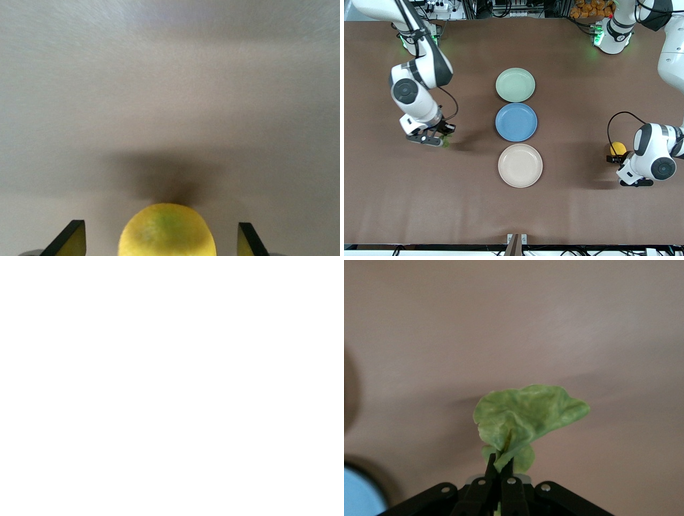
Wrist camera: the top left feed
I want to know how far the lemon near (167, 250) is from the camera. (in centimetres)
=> ~13.5 cm
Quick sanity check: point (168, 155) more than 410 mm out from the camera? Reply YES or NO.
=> NO
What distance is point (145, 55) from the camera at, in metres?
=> ~0.149 m
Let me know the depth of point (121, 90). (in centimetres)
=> ~15.9 cm
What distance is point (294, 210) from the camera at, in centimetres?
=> ~17.8 cm
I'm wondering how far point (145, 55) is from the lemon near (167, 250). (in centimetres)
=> ~10.8 cm
